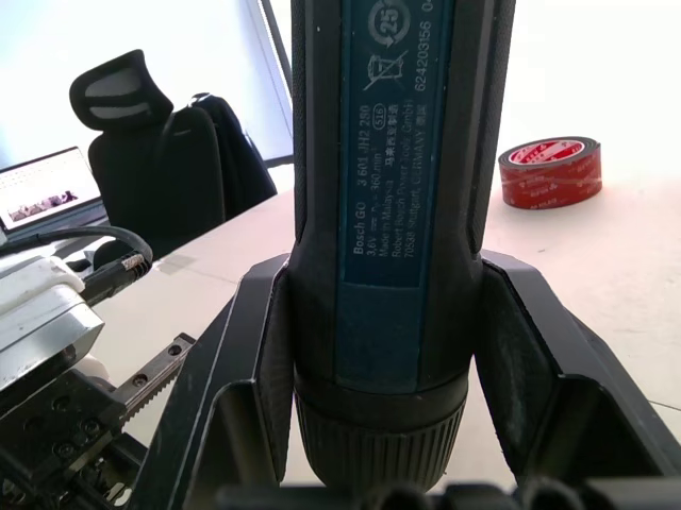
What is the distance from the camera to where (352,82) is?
62 millimetres

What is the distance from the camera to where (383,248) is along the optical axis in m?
0.068

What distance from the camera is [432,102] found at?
61 mm

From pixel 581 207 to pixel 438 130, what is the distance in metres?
0.451

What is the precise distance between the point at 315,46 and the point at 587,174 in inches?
18.68

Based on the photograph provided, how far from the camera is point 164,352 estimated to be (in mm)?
161

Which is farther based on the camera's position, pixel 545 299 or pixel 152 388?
pixel 152 388

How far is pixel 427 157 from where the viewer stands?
2.48 inches

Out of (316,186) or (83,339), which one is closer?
(316,186)

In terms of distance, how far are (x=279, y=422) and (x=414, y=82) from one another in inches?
2.30

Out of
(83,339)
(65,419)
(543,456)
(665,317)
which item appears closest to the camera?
(543,456)

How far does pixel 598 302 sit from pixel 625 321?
26mm

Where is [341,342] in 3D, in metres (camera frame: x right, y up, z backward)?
(0.000, -0.017, -0.075)

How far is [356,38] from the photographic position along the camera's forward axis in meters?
0.060

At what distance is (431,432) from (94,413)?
0.111 m

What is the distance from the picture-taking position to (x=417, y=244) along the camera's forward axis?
6.7 centimetres

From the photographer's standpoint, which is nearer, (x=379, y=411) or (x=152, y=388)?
(x=379, y=411)

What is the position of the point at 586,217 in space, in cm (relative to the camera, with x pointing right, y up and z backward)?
(25.2, 3.5, -41.7)

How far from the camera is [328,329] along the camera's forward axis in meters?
0.076

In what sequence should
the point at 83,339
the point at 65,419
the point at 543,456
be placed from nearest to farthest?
the point at 543,456 < the point at 83,339 < the point at 65,419

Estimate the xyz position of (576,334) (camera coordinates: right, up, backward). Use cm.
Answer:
(3.6, -1.2, -6.2)

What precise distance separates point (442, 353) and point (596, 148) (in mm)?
474

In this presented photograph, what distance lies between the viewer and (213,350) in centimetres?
6.2
